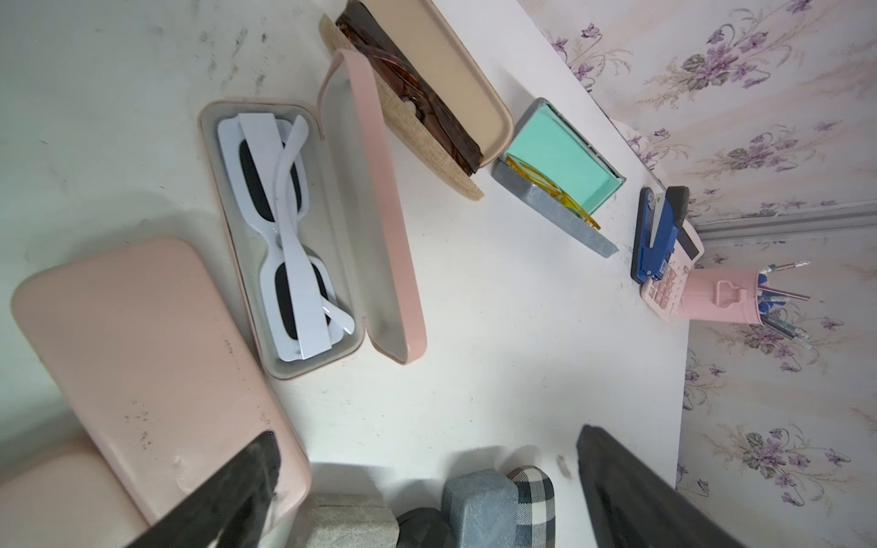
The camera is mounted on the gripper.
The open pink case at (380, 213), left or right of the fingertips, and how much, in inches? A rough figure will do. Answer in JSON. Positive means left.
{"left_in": 1}
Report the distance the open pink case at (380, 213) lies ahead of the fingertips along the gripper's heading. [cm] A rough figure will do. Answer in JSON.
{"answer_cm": 10}
